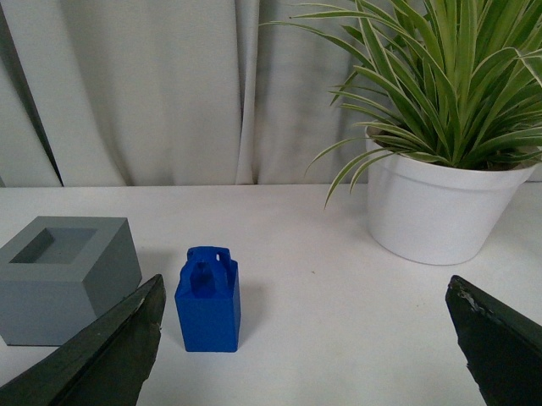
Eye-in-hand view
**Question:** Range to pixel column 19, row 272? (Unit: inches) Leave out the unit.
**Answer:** 10.3

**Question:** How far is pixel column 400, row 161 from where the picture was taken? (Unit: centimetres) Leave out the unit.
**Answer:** 33.7

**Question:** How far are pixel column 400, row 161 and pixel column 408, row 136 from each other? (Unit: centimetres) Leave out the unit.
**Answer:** 2.6

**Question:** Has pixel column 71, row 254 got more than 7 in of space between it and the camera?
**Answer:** Yes

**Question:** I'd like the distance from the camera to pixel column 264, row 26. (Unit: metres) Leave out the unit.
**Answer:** 0.426

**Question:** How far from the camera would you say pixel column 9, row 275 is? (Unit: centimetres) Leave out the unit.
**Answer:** 26.0

